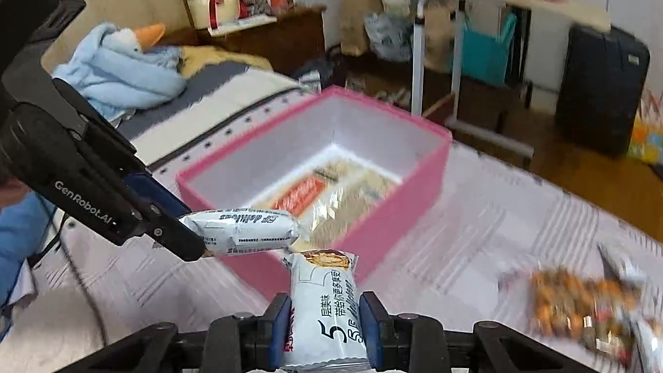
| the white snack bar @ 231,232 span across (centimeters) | 2.9 |
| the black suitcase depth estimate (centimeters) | 101.0 |
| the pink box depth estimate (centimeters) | 50.3 |
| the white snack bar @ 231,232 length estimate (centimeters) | 6.6 |
